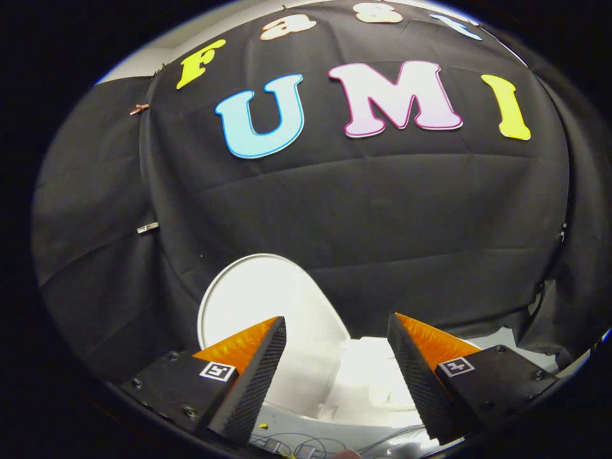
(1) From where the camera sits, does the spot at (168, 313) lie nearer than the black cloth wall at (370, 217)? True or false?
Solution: False
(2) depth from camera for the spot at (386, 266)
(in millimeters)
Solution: 663 mm
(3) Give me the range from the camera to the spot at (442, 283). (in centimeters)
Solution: 62.5 cm
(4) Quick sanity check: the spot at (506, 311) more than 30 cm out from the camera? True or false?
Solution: True
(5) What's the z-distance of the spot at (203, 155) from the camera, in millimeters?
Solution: 697 mm
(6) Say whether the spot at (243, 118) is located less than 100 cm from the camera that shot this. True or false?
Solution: True
